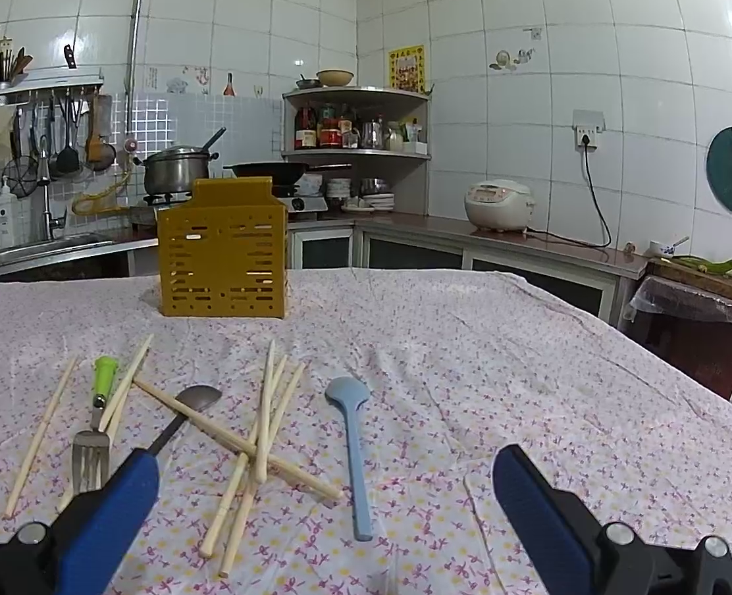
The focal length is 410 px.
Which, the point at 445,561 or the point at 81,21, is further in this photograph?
the point at 81,21

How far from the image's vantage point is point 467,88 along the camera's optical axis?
1766 mm

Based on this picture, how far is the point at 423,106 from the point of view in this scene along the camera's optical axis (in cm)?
195.0

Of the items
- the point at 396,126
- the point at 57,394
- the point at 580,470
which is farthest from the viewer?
the point at 396,126

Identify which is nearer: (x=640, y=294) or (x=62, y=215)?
(x=640, y=294)

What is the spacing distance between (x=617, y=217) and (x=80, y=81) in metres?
2.18

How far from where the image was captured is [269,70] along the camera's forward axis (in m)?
1.82

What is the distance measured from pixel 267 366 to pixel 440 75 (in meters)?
2.00

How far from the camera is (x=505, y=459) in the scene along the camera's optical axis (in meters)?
0.10

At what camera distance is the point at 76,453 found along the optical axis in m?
0.17

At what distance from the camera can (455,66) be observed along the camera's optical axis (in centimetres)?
177.7

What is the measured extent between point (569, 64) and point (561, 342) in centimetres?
158.5

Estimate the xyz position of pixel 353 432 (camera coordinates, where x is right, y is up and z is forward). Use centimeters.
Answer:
(-0.7, -8.7, 25.0)

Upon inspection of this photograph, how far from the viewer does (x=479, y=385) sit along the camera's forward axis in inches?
12.95

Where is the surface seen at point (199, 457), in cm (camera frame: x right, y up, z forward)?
(-9.9, -9.6, 21.5)

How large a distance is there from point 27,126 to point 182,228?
1.38 metres

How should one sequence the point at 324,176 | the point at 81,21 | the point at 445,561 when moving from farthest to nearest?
the point at 324,176, the point at 81,21, the point at 445,561

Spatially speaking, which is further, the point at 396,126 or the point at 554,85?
the point at 396,126

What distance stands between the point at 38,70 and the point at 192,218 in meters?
1.49

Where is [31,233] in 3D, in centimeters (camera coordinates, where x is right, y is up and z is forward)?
(-128.4, 28.3, 117.1)

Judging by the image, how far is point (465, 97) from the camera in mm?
1788

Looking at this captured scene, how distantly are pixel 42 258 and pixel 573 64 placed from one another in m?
2.06

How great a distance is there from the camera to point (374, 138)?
6.222ft
